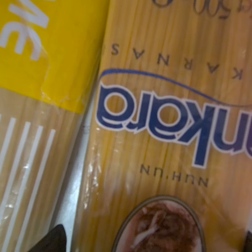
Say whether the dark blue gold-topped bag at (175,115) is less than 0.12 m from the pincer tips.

yes

